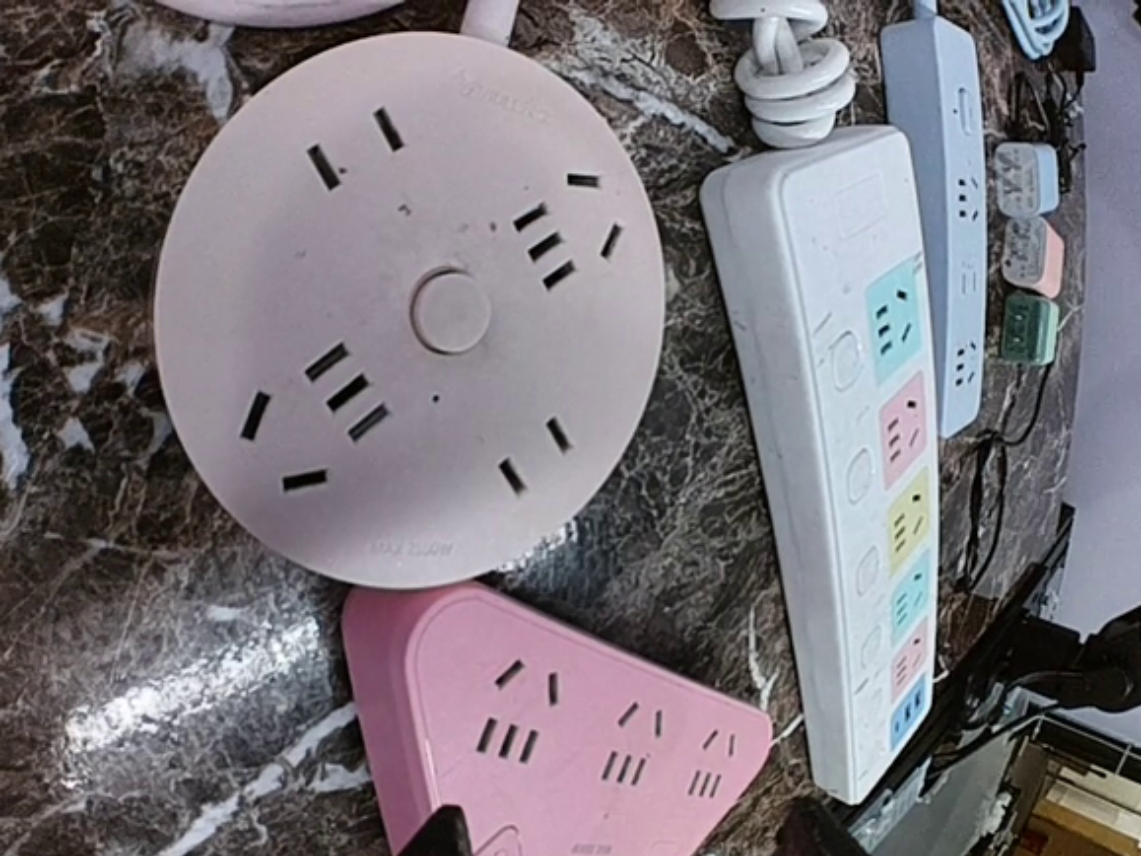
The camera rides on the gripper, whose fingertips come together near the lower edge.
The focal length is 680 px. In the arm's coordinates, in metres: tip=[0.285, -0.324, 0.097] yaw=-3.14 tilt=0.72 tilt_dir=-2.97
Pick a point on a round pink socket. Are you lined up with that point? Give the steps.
Round pink socket: at (408, 300)
Where the gripper would land, going straight down: (466, 693)
Gap right in the image ≈ -0.003 m
Gap up in the image ≈ 0.076 m
Image right, in the arm's axes = (cos(yaw), sin(yaw)) = (cos(-3.14), sin(-3.14)) = (-1.000, -0.002)
Image up, in the arm's axes = (-sin(yaw), cos(yaw)) = (0.002, -1.000)
Move = gap right · image right + gap up · image up = -0.003 · (-1.000, -0.002) + 0.076 · (0.002, -1.000) = (0.003, -0.076) m
Target = tip + move = (0.285, -0.324) + (0.003, -0.076) = (0.288, -0.400) m
Length of the move = √(0.003² + (-0.076)²) = 0.076 m
Lined up (within 0.02 m)? 0.076 ≥ 0.02, so no
